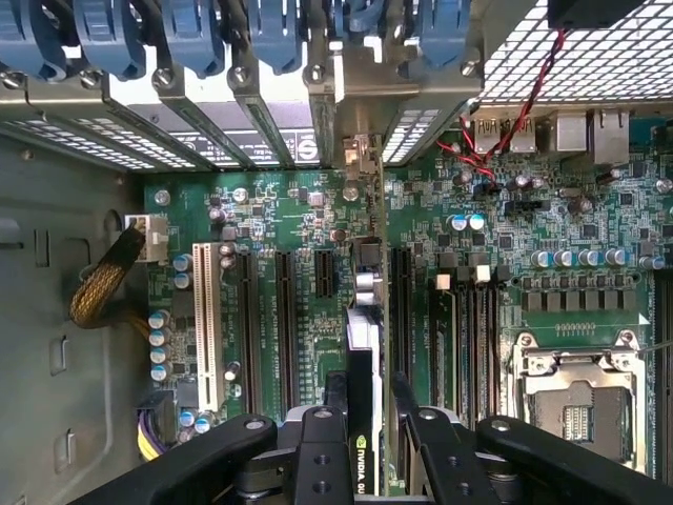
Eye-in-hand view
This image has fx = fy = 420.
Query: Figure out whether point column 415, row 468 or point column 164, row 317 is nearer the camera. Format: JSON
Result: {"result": "point column 415, row 468"}
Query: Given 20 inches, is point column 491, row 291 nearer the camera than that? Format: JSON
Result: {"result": true}
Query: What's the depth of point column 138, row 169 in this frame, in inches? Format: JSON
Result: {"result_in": 8.2}
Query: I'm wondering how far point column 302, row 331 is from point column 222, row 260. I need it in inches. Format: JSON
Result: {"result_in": 2.2}
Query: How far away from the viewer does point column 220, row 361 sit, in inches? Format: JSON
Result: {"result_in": 8.5}
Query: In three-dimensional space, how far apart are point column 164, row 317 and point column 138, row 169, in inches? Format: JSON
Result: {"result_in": 3.0}
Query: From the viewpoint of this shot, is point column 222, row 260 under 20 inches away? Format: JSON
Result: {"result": true}
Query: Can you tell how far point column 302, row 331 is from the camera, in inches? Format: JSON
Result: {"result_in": 8.7}
